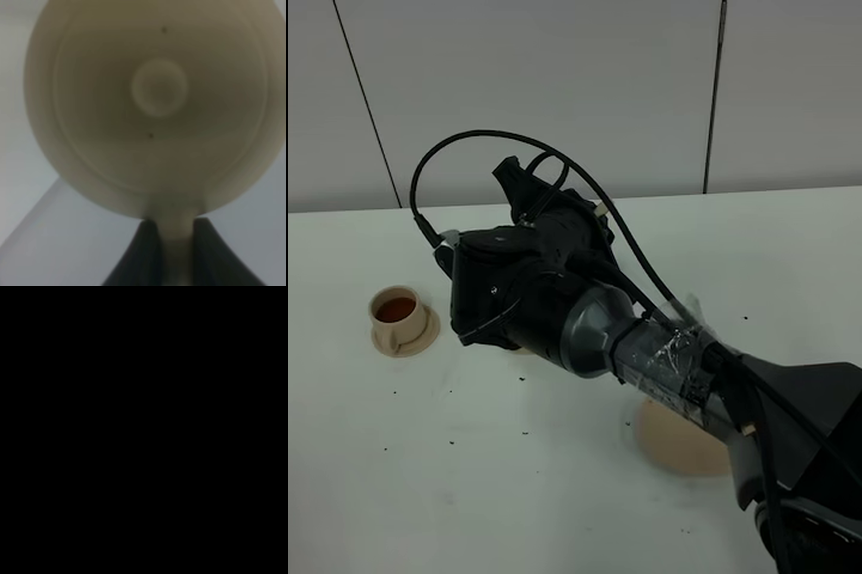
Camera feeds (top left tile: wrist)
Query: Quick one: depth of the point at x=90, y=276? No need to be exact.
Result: 43 cm
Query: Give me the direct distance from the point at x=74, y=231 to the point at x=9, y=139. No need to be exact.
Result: 19 cm
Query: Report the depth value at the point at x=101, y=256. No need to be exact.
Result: 41 cm
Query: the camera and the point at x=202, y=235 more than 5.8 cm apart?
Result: yep
